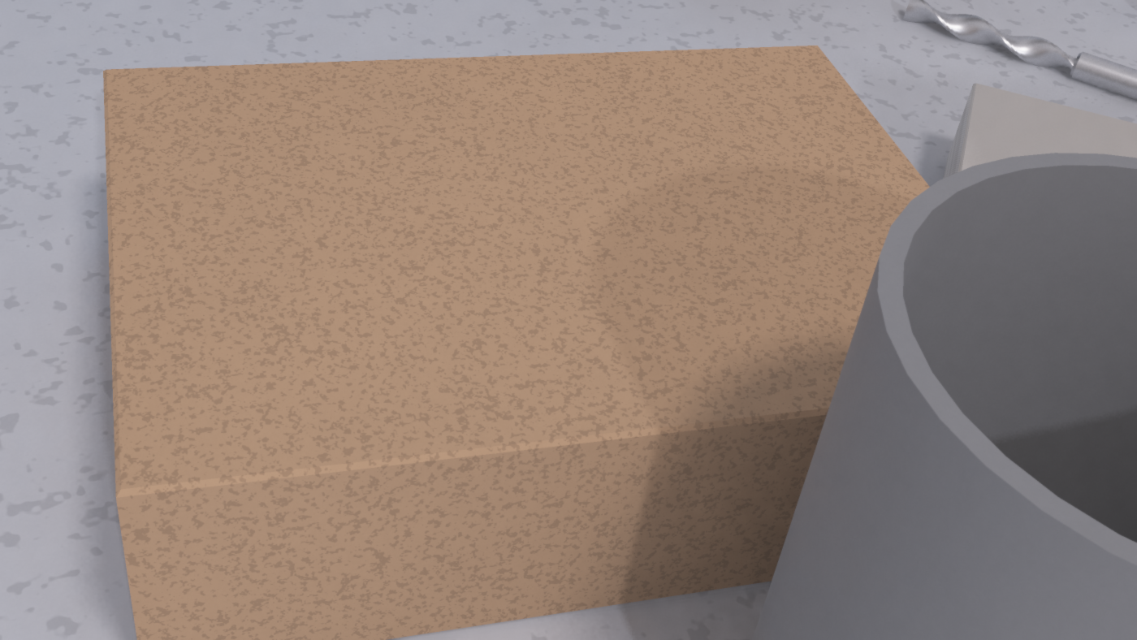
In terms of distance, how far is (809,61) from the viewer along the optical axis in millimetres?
322

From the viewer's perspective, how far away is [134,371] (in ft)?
0.710

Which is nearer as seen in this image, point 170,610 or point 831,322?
point 170,610

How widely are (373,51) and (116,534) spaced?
7.41 inches

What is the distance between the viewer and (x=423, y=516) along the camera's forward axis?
0.715 ft

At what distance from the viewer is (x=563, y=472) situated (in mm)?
220

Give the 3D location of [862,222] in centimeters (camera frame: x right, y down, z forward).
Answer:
(5.9, -2.0, 27.3)

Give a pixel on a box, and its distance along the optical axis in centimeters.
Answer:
(476, 330), 23.4 centimeters

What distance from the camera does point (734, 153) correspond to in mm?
287

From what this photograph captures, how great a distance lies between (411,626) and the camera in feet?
0.775

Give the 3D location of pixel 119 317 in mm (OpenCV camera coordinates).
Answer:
(-75, 0, 226)

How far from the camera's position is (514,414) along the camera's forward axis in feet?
0.718

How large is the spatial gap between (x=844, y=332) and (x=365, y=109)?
0.363 feet

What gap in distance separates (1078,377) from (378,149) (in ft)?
0.460

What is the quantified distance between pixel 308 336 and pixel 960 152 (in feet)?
0.621

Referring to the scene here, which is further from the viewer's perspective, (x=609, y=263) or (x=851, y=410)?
(x=609, y=263)

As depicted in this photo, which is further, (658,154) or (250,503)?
(658,154)

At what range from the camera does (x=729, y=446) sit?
227mm
